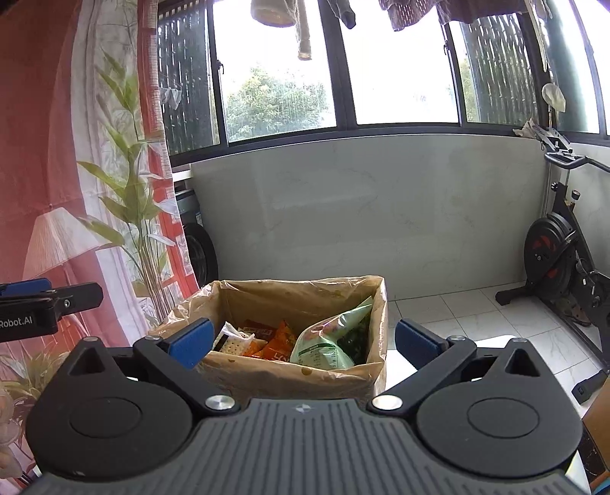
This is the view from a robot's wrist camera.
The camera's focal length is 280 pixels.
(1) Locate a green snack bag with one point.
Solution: (326, 340)
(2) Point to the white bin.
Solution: not visible
